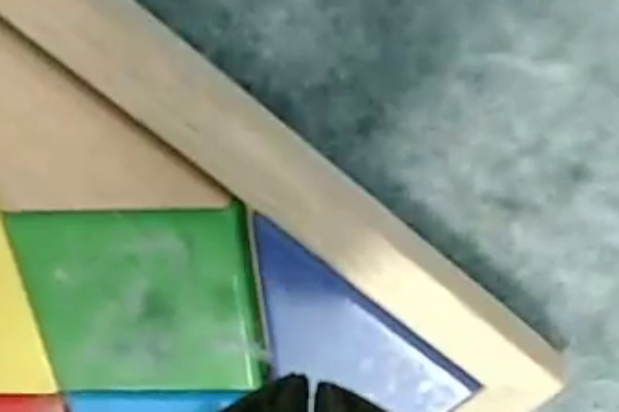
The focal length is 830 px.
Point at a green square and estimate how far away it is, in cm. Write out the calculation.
Position in the image: (145, 296)
Endpoints: (32, 303), (255, 297)
Size in pixels = sqrt((255 - 32)^2 + (303 - 297)^2) = 223 px
Real size ≈ 3.7 cm
Depth = focal length * real size / size in pixels = 830 * 3.7 / 223 = 13.8 cm
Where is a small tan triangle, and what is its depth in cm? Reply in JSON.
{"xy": [61, 152], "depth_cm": 12.2}
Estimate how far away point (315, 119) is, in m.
0.124
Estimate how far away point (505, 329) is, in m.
0.134
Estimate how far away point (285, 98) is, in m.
0.122
